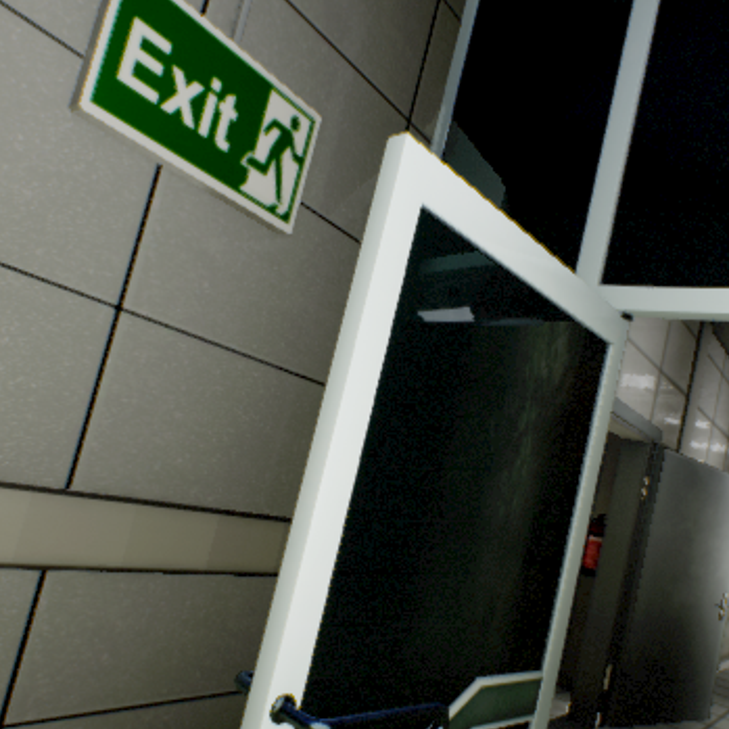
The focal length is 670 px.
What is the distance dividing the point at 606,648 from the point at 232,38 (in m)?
4.43

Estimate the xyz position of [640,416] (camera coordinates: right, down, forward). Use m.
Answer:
(1.91, 0.37, 4.45)

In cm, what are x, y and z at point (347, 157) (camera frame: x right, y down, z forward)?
(-4, -64, 218)

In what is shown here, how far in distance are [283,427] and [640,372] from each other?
321cm

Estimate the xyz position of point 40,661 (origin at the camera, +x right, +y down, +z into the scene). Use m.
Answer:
(-0.74, 0.69, 1.56)

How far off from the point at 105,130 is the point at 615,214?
138cm

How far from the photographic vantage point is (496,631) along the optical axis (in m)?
1.56

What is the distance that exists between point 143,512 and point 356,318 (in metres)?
0.84

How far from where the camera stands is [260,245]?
6.39 feet

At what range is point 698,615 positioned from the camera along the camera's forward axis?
5.02m

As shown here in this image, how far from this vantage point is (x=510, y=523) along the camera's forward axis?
1.57 metres

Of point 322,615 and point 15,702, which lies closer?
point 322,615

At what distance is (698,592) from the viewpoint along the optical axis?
502cm

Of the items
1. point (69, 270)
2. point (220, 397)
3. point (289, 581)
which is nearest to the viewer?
point (289, 581)

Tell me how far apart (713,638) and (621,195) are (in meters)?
4.72

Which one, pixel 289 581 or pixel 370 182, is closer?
pixel 289 581

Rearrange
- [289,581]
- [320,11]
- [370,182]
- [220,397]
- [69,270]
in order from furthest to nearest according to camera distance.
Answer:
[370,182]
[320,11]
[220,397]
[69,270]
[289,581]

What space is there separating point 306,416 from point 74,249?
2.75 ft

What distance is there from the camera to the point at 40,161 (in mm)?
1504

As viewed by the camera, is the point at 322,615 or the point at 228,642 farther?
the point at 228,642

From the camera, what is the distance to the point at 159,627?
1782 mm

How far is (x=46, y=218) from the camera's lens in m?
1.52

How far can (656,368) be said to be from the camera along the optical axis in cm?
471
